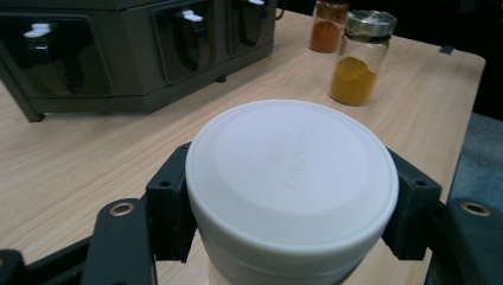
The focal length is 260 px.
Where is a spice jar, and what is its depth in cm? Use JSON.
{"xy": [369, 27], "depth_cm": 29.6}
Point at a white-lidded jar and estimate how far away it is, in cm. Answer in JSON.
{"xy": [292, 178], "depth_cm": 7.1}
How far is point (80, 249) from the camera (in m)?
0.063
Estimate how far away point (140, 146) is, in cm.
28.3
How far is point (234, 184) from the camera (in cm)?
6.9
